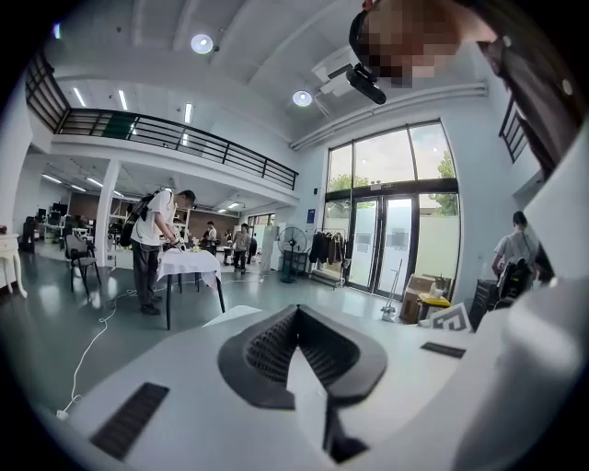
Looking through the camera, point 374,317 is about 196.1 cm away.
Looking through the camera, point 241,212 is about 687.2 cm away.
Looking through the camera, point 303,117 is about 425.1 cm away.
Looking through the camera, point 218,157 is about 324.1 cm away.
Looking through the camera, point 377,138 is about 322.8 cm away.
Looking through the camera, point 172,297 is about 169.5 cm away.
